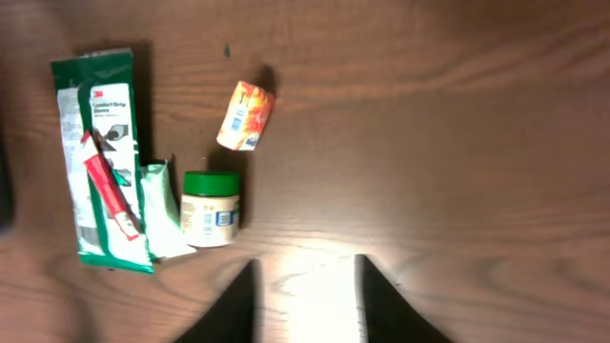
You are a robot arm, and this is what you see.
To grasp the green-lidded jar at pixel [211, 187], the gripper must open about 6 centimetres.
